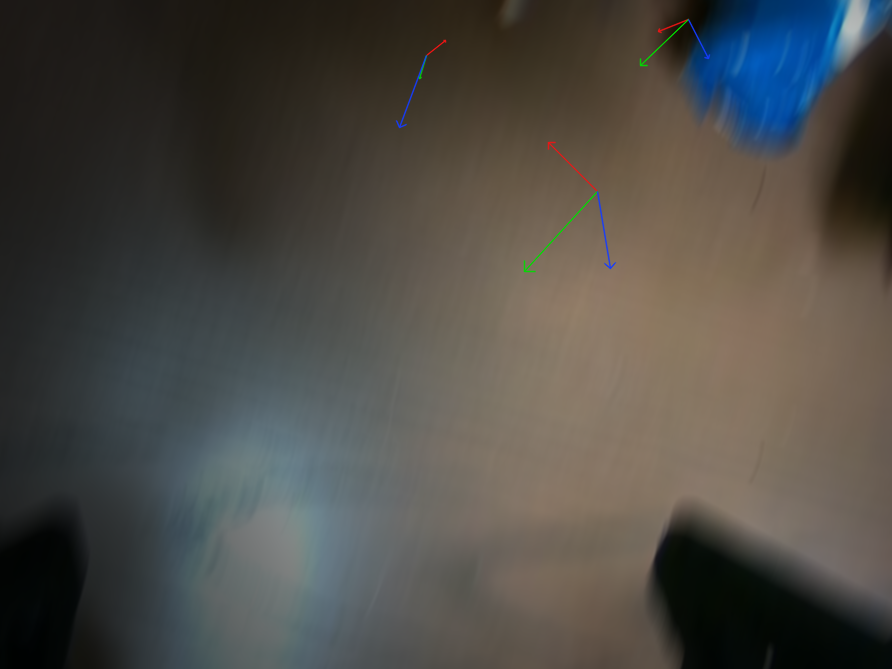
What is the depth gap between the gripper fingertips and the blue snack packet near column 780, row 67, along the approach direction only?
13.0 cm
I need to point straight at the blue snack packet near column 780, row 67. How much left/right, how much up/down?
right 12.8 cm; up 6.6 cm
